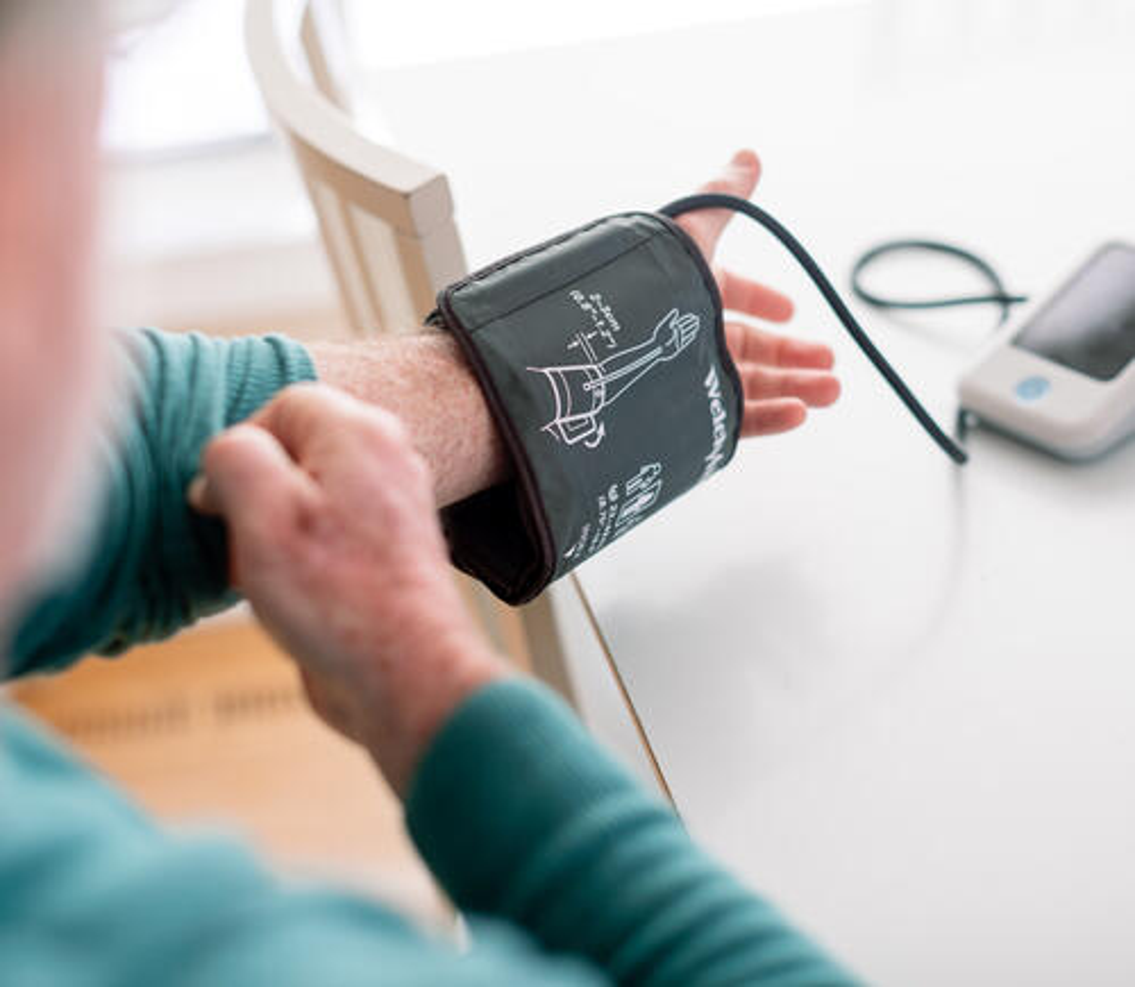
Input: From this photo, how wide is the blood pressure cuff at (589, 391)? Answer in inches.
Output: My estimate is 5.4 in.
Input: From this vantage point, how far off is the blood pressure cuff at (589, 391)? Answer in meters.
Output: The depth is 0.779 m.
